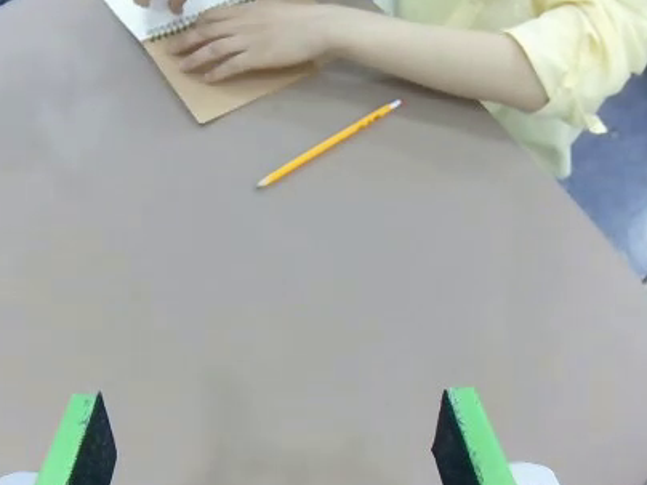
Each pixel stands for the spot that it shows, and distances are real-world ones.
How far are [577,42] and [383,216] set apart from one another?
25.3 centimetres

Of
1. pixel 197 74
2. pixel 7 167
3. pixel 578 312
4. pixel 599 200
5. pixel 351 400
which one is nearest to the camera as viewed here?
pixel 351 400

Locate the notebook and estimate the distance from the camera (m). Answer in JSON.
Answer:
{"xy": [207, 95], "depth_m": 0.585}

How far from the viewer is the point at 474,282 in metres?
0.510

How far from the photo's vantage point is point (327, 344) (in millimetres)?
478

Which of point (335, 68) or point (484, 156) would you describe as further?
point (335, 68)

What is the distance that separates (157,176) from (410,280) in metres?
0.256

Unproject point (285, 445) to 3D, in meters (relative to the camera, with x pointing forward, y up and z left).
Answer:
(0.440, -0.160, 0.028)

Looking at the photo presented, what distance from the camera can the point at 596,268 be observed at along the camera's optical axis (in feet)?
1.717

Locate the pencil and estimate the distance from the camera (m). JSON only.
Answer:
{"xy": [329, 146], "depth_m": 0.558}

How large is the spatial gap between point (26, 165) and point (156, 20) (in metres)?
0.233

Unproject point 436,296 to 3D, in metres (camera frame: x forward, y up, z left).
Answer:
(0.502, -0.047, -0.099)

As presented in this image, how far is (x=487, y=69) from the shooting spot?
20.86 inches

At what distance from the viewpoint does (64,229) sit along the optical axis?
0.510 metres

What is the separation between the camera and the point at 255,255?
1.670 ft

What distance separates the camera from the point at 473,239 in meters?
0.529

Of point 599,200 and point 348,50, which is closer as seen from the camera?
point 348,50

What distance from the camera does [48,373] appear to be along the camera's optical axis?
450mm

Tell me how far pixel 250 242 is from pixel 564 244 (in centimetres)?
29.9
